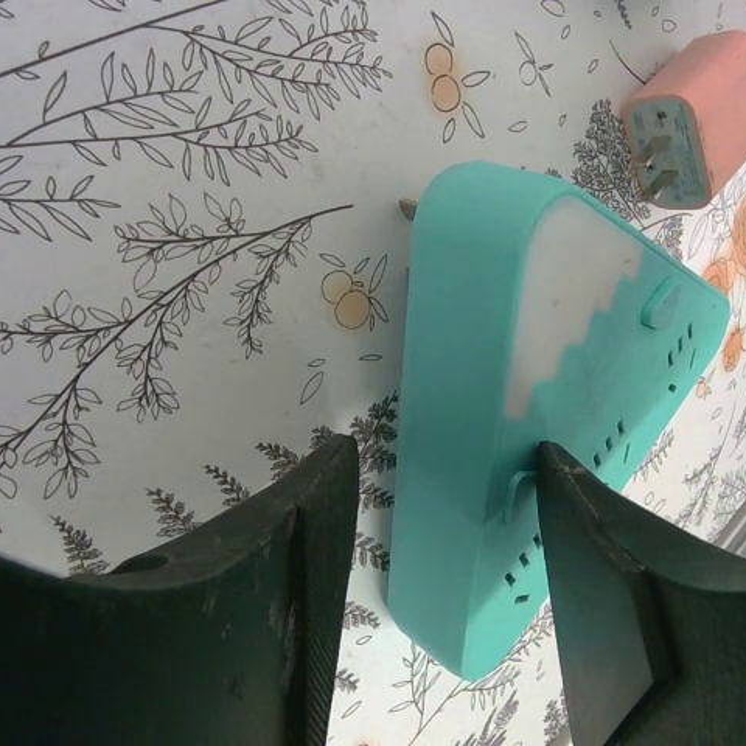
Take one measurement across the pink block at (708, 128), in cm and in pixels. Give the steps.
True size ≈ 4.2 cm
Edge pixels: (655, 75), (742, 162)
Size in the image = sqrt((742 - 655)^2 + (162 - 75)^2) = 123 px
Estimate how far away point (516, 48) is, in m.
0.169
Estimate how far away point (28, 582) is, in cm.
3.8
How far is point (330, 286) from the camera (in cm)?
14.9
